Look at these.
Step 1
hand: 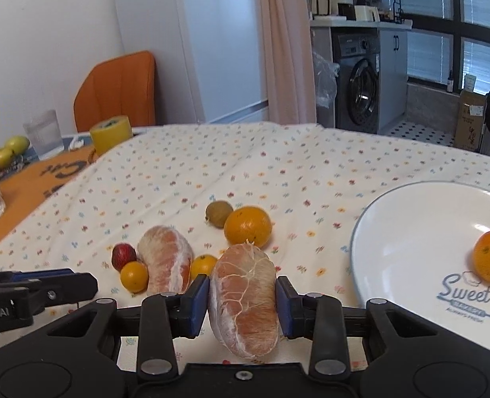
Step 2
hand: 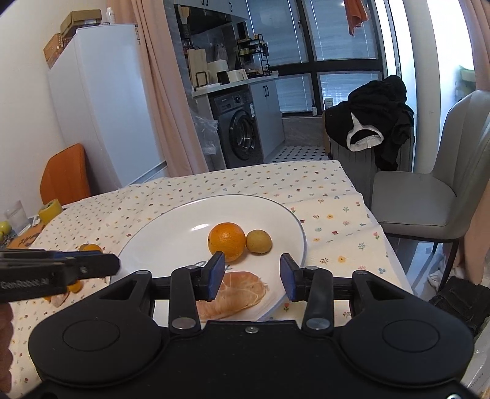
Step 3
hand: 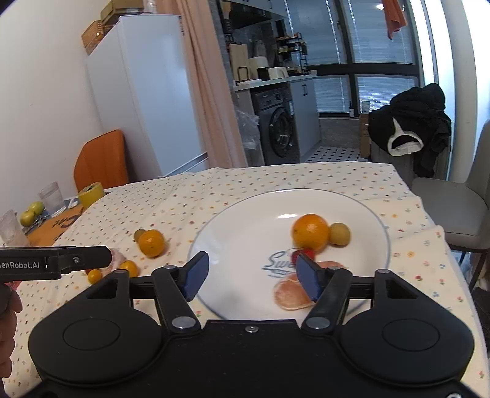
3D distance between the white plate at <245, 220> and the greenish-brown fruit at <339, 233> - 12.2 centimetres
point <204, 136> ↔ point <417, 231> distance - 118.4 centimetres
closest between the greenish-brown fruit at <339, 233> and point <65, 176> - the greenish-brown fruit at <339, 233>
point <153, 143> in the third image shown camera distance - 98.7 centimetres
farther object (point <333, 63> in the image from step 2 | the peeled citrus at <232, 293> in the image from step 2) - point <333, 63> in the image from step 2
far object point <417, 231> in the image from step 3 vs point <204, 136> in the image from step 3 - point <204, 136> in the image from step 3
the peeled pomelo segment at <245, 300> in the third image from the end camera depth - 11.8 centimetres
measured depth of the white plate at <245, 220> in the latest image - 29.8 centimetres
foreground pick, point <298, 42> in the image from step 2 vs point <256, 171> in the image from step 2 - point <256, 171> in the image from step 2
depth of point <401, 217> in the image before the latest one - 68.9 centimetres
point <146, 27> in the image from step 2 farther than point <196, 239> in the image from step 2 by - 60.5 centimetres
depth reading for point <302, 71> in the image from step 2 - 228.9 centimetres
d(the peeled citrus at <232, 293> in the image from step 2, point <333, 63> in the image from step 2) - 265.1 centimetres
